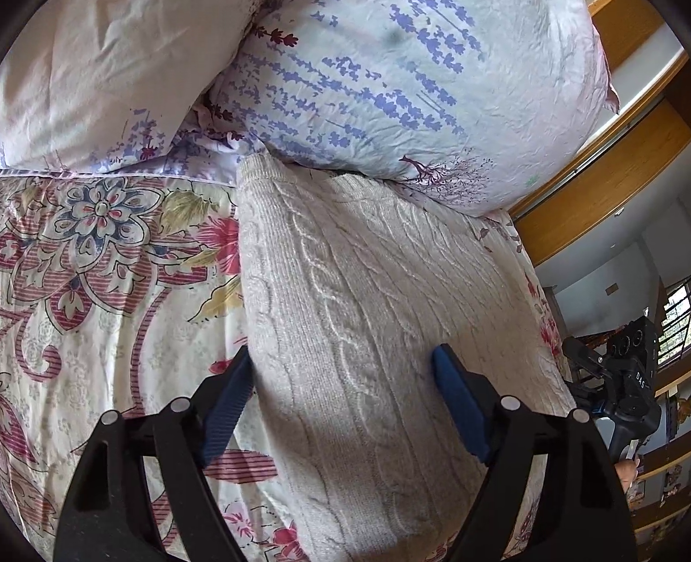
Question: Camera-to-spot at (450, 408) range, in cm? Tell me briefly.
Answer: It's 9.0cm away.

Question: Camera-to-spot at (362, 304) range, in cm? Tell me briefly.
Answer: It's 10.9cm away.

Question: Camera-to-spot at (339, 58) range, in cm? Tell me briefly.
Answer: It's 12.6cm away.

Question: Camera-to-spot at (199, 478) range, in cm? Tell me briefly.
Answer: It's 4.5cm away.

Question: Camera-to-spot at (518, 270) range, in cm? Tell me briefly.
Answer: It's 37.5cm away.

